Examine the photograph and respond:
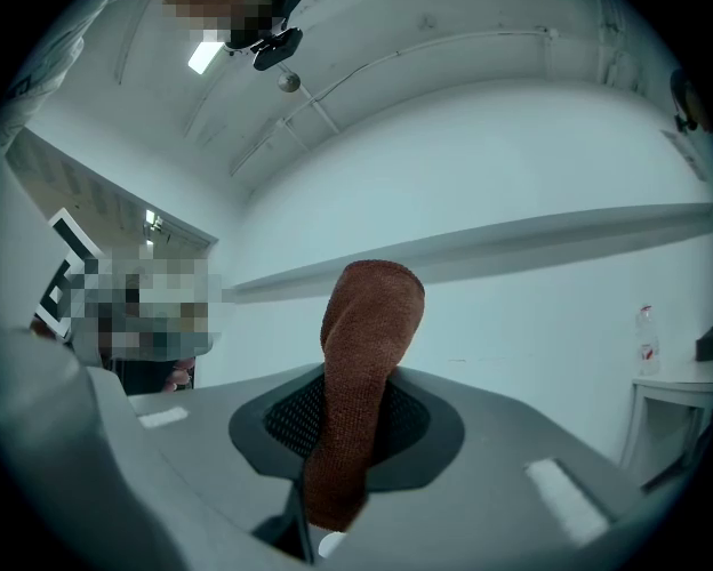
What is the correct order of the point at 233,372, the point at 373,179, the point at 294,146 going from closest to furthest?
the point at 373,179 → the point at 233,372 → the point at 294,146

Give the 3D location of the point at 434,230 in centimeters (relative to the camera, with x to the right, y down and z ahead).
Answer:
(30.8, -21.7, 62.7)

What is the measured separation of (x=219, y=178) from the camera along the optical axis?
169.2 centimetres

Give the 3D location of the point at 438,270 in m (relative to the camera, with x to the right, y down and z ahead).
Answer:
(0.364, -0.067, 0.725)

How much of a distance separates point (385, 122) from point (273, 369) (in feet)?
6.685

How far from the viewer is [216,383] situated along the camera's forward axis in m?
1.391

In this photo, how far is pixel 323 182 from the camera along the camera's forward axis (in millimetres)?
1143

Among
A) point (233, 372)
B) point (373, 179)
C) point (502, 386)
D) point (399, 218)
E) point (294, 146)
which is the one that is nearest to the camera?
point (502, 386)

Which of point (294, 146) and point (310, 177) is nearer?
point (310, 177)

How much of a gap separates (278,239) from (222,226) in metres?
1.259

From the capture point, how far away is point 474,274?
638 millimetres

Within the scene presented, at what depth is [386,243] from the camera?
72.0cm

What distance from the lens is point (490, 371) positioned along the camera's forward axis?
1.679 feet

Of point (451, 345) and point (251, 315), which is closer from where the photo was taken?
point (451, 345)

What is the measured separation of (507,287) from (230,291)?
2198 mm

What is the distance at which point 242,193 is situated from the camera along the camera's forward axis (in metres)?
1.998

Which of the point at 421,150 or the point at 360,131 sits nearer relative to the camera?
the point at 421,150

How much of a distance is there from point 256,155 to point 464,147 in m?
2.194

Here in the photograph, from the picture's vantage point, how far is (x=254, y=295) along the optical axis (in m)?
1.443

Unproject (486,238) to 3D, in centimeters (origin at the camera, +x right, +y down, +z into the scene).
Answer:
(53.0, -19.0, 59.4)

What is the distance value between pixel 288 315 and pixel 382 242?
0.800m

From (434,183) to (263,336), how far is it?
1.471 metres

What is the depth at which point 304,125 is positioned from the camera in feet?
4.285
